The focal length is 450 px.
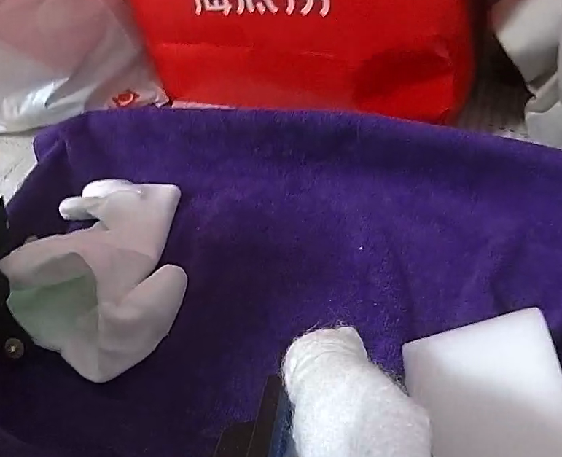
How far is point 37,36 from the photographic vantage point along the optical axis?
0.909 feet

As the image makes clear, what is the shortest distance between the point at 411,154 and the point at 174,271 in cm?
12.8

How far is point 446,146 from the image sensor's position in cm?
20.8

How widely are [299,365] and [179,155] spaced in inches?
7.27

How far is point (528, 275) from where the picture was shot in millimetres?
178

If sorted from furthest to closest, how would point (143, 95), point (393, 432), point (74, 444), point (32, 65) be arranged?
1. point (143, 95)
2. point (32, 65)
3. point (74, 444)
4. point (393, 432)

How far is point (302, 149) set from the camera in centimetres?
23.9

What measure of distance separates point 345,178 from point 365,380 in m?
0.154

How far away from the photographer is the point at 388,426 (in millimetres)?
82

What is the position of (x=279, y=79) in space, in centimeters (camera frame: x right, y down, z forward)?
(-0.2, -9.4, 27.3)

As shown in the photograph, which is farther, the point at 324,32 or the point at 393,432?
the point at 324,32

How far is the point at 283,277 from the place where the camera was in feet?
0.672

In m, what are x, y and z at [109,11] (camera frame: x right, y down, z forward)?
(-0.136, -0.171, 0.304)

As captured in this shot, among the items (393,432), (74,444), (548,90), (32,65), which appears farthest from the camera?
(32,65)

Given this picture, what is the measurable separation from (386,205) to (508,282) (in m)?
0.073

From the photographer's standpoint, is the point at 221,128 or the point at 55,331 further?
the point at 221,128

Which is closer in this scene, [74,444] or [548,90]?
[74,444]

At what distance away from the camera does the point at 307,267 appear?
206mm

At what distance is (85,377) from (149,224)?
8.3cm

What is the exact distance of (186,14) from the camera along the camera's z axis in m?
0.269

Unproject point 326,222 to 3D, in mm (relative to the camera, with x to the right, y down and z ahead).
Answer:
(22, -3, 222)

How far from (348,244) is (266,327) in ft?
0.184

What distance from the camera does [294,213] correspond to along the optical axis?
230mm
